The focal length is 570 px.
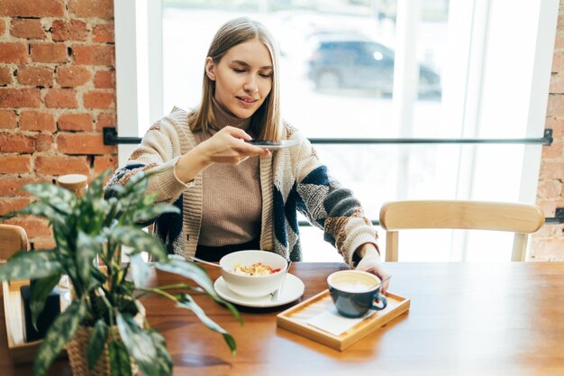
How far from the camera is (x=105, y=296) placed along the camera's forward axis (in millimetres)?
786

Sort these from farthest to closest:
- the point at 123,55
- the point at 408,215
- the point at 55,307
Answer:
the point at 123,55, the point at 408,215, the point at 55,307

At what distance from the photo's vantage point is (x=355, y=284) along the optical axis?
3.70 ft

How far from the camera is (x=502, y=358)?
0.96 metres

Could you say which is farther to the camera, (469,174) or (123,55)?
(469,174)

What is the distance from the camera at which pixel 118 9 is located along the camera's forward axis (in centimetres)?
198

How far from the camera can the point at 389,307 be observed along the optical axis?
43.2 inches

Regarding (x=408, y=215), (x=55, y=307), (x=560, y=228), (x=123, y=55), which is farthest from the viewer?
(x=560, y=228)

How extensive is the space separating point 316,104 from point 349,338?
1614mm

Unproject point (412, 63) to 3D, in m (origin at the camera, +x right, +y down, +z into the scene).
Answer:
(0.56, -0.53, 2.42)

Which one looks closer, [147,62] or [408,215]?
[408,215]

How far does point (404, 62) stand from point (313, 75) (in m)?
0.39

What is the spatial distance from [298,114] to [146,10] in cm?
75

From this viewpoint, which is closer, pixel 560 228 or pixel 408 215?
pixel 408 215

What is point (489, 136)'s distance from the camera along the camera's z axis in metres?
2.41

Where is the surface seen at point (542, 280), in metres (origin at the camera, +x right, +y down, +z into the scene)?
(0.60, 0.21, 1.30)

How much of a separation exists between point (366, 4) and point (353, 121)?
0.49m

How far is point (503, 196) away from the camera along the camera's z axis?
240cm

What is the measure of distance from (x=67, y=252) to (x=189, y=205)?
85 cm

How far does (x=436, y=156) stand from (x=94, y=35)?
152cm

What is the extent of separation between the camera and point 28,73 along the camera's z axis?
200 cm

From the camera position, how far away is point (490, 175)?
2.47m

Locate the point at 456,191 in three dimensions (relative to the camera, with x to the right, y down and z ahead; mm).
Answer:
(794, 16, 2580)
